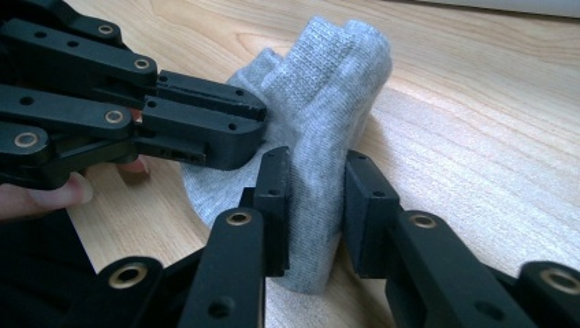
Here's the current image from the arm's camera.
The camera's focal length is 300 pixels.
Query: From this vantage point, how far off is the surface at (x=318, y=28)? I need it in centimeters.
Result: About 8.9 cm
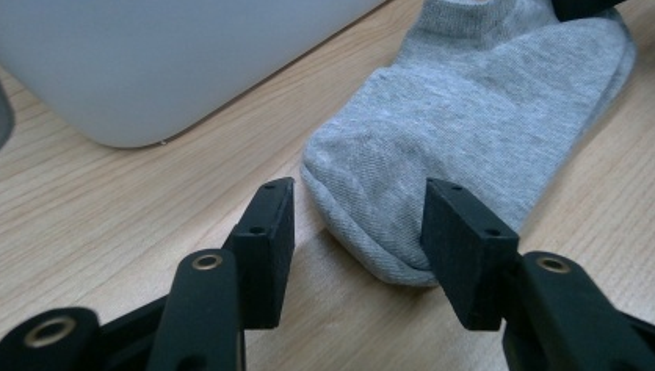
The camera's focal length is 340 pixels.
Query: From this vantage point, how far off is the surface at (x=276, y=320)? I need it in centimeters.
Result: About 7.6 cm
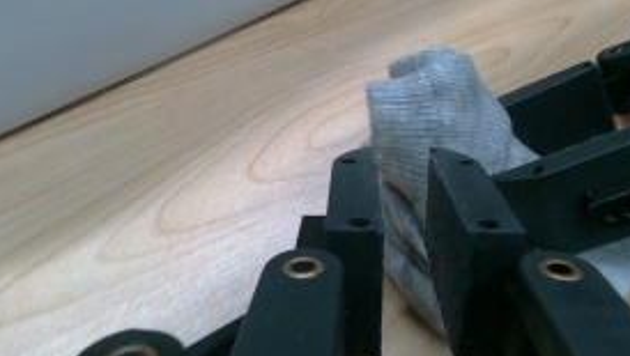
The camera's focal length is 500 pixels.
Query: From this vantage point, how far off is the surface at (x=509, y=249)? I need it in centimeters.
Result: About 6.9 cm
